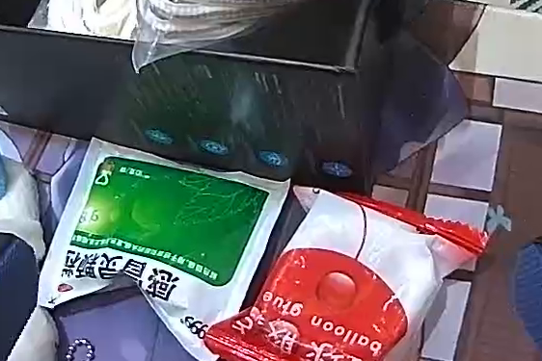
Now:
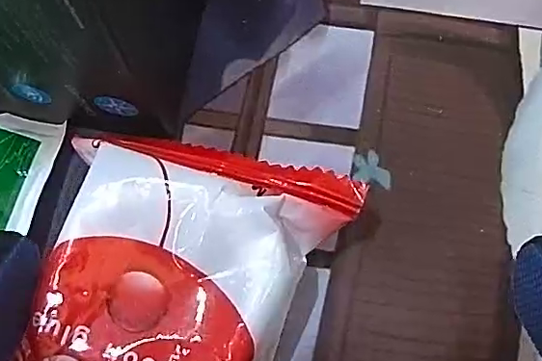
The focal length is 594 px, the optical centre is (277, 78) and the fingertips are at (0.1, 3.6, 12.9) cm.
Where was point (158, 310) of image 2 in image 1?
[350, 297]
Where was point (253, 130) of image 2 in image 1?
[420, 190]
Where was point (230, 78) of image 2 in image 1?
[405, 154]
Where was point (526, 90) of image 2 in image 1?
out of view
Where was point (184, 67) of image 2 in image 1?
[374, 145]
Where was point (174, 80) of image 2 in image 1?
[370, 154]
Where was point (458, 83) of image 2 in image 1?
out of view
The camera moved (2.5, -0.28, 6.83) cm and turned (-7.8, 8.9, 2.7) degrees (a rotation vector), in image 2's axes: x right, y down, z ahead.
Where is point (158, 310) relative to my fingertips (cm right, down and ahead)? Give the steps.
In image 1: (350, 297)
Lens distortion: too large to triangulate
Depth by eye ≈ 10.2 cm
Right of the camera ≈ -2.2 cm
Down from the camera ≈ 4.3 cm
From the fingertips = (right, down, depth) - fingertips = (-2.2, 4.3, 10.2) - (0.1, 3.6, 12.9) = (-2.3, 0.7, -2.7) cm
Is that point where the fingertips would close? maybe
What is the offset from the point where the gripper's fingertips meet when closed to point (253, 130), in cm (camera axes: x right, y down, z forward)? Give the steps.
In image 1: (420, 190)
Lens distortion: too large to triangulate
Depth by eye ≈ 14.1 cm
Right of the camera = (x - centre x) * depth / focal length = (253 - 277) * 14.1 / 594 = -0.6 cm
Down from the camera = (y - centre y) * depth / focal length = (130 - 78) * 14.1 / 594 = 1.2 cm
From the fingertips = (right, down, depth) - fingertips = (-0.6, 1.2, 14.1) - (0.1, 3.6, 12.9) = (-0.7, -2.4, 1.2) cm
Is that point where the fingertips would close? no
